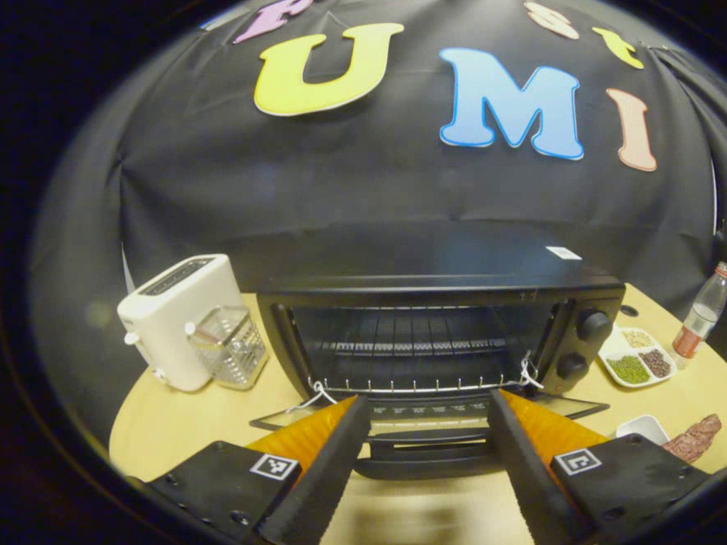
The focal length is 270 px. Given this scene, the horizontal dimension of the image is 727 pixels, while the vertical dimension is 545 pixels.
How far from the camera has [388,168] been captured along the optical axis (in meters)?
0.483

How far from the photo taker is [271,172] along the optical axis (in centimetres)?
50.6

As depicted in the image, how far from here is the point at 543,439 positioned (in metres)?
0.065

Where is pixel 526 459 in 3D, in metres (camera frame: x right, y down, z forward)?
(0.052, 0.076, 0.056)

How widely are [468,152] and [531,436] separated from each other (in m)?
0.534

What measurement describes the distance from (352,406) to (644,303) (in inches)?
28.13

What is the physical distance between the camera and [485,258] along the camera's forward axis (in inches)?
9.11

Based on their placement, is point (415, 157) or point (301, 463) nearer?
point (301, 463)

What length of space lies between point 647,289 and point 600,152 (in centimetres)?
53.7

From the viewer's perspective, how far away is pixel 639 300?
14.71 inches

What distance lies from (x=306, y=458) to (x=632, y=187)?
835 mm

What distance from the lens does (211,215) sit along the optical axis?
0.557 meters

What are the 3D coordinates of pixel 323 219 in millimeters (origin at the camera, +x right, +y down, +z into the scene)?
(-87, -124, 537)

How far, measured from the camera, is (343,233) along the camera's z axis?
36.0 cm

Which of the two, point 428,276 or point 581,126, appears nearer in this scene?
point 428,276

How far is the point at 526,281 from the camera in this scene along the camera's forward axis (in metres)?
0.179

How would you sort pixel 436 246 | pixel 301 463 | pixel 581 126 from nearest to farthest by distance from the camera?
pixel 301 463
pixel 436 246
pixel 581 126
